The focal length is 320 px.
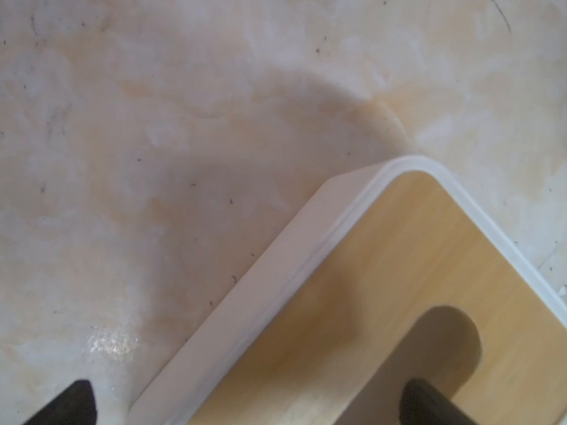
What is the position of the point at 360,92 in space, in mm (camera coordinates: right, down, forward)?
(40, -61, 181)

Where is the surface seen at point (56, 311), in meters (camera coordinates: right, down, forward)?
(-0.113, 0.046, 0.145)

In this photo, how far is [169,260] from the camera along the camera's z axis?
6.20 inches

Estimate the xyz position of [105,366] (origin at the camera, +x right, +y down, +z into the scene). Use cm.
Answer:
(-9.1, 7.4, 15.0)

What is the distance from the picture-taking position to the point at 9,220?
5.49 inches

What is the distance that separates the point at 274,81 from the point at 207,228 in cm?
8.1

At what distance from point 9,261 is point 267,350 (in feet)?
0.436

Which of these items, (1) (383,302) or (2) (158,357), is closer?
(1) (383,302)

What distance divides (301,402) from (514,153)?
18.2 centimetres

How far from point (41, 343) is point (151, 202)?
0.085 m

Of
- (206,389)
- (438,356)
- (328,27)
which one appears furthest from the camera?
(328,27)

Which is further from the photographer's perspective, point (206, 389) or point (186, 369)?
point (186, 369)

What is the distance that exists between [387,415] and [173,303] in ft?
0.347

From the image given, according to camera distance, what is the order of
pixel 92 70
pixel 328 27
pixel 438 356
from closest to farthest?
pixel 438 356, pixel 92 70, pixel 328 27

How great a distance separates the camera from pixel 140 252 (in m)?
0.154

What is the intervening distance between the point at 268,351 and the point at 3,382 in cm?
13.9

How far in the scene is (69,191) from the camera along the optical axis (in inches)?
5.74

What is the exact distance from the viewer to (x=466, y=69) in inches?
7.69

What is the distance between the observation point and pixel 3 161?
0.455 ft

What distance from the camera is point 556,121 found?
21.0cm

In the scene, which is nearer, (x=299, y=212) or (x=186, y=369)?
(x=186, y=369)

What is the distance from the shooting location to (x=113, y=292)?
151 millimetres

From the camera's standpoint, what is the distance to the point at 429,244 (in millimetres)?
124
